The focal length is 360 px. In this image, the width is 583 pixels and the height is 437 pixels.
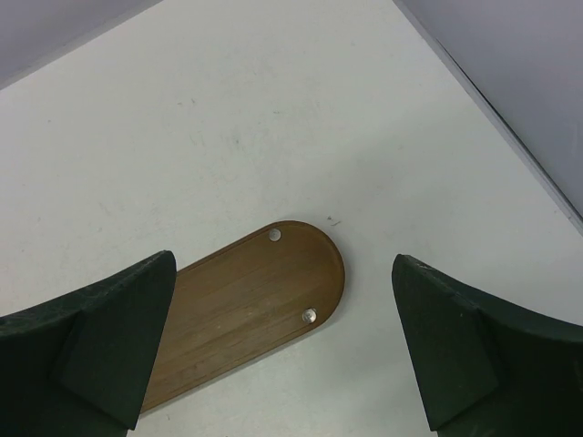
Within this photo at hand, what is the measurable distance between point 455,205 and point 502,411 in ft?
0.921

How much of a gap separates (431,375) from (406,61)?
35.6cm

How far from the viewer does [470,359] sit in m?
0.087

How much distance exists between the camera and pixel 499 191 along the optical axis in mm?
325

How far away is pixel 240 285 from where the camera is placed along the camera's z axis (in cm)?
31.8

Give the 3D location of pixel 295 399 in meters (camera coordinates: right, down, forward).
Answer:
(0.005, 0.157, 0.308)

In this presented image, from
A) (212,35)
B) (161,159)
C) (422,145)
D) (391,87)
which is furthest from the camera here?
(212,35)

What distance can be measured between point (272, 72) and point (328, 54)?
6.6 cm

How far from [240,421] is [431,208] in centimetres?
25.7

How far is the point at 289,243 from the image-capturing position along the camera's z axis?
320 mm

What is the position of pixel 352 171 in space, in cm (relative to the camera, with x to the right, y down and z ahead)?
(6.2, -4.5, 35.7)

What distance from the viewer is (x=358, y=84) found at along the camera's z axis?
0.384m

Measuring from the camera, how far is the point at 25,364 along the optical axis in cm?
6.4

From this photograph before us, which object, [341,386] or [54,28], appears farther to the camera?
[54,28]

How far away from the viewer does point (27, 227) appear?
414mm

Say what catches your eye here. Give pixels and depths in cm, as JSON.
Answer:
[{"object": "tray", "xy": [246, 310], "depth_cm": 31.2}]

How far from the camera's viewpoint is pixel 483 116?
1.142 feet

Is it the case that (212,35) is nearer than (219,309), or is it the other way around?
(219,309)
